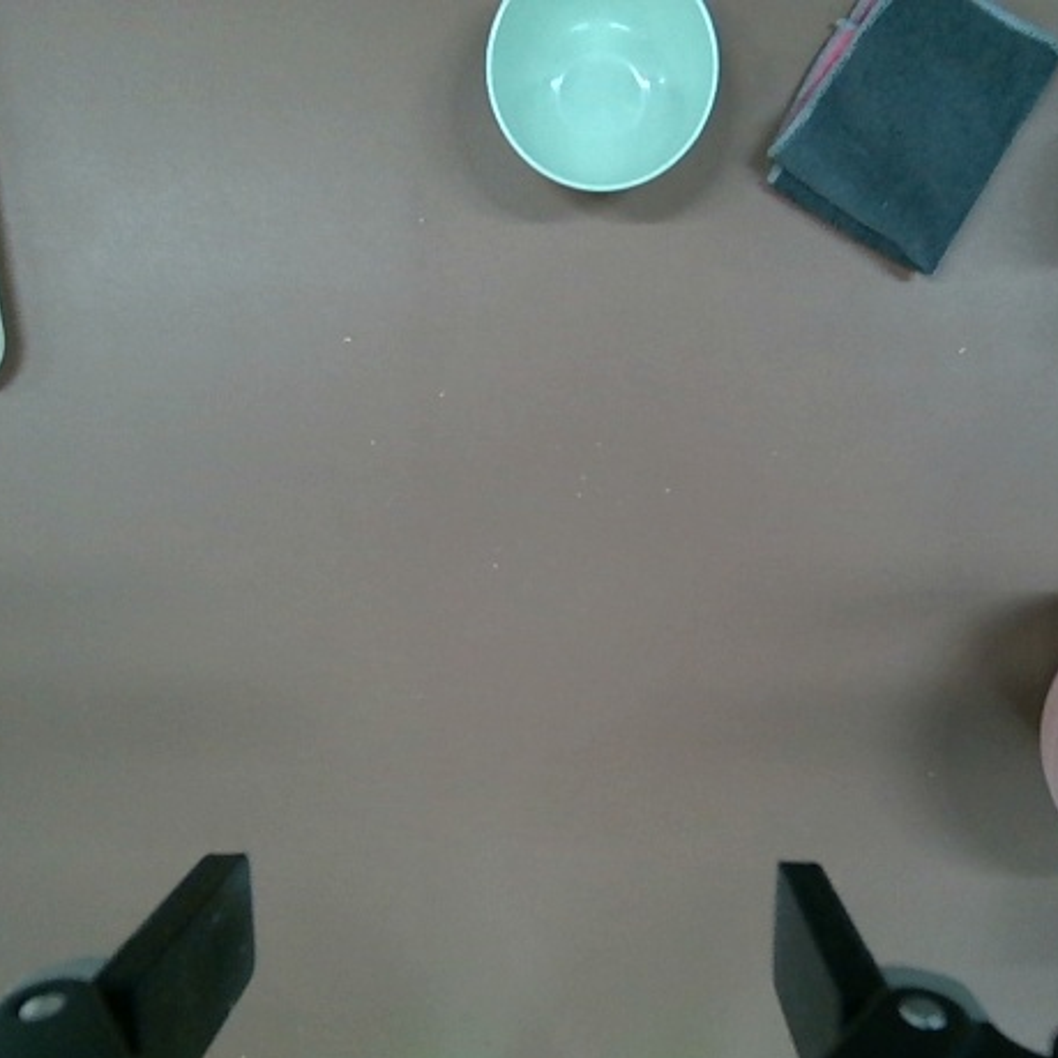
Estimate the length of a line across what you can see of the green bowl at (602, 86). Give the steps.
True span ≈ 12.2 cm
Opposite edges: (489, 95), (715, 95)
Span in the image = 715 − 489 = 226 px
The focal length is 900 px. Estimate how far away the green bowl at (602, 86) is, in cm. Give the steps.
Depth = focal length × true span ÷ span in the image = 900 × 12.2 ÷ 226 = 48.6 cm
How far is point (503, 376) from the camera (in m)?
0.54
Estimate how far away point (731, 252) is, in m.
0.53
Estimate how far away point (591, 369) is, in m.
0.54
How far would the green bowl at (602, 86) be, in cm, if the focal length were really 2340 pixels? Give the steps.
Depth = focal length × true span ÷ span in the image = 2340 × 12.2 ÷ 226 = 126.3 cm
